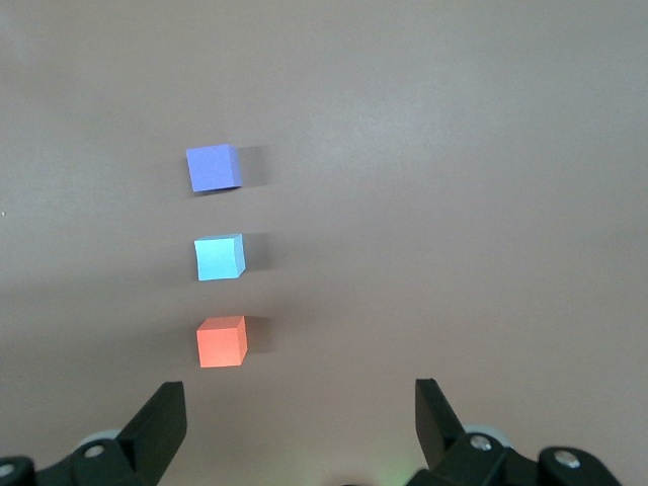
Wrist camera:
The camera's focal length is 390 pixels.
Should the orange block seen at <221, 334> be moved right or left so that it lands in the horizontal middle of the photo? right
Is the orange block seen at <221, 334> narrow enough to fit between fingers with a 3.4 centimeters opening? no
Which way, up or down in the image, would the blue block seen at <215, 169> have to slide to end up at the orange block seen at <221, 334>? down
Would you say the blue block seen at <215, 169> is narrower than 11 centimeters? yes
